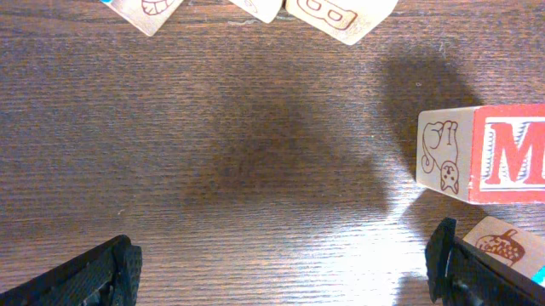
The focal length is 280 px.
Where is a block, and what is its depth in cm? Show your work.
Position in the image: (481, 141)
Endpoints: (480, 106), (480, 203)
Apparent span = 203 - 106 = 97 px
Real span ≈ 3.0 cm
Distance = focal length · real span / apparent span = 280 · 3.0 / 97 = 8.7 cm
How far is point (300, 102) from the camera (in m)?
0.111
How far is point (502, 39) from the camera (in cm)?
11.0
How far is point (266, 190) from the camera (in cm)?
11.4
